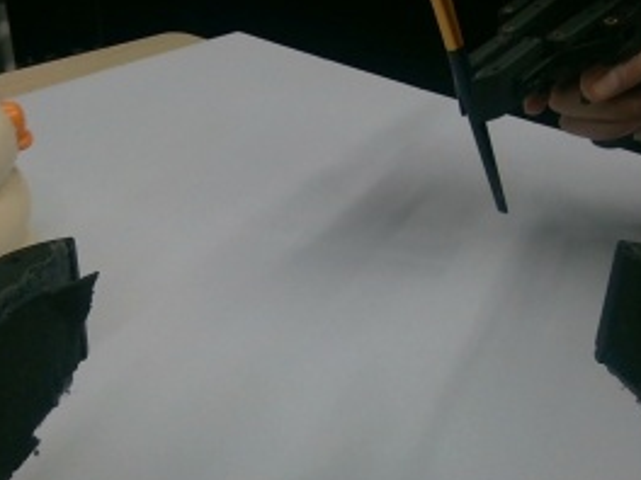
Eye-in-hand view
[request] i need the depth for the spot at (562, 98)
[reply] 0.289 metres
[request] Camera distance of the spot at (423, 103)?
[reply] 0.553 metres
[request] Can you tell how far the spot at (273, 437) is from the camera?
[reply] 0.221 metres
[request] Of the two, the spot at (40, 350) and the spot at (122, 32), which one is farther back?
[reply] the spot at (122, 32)
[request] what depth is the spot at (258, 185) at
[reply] 0.374 metres
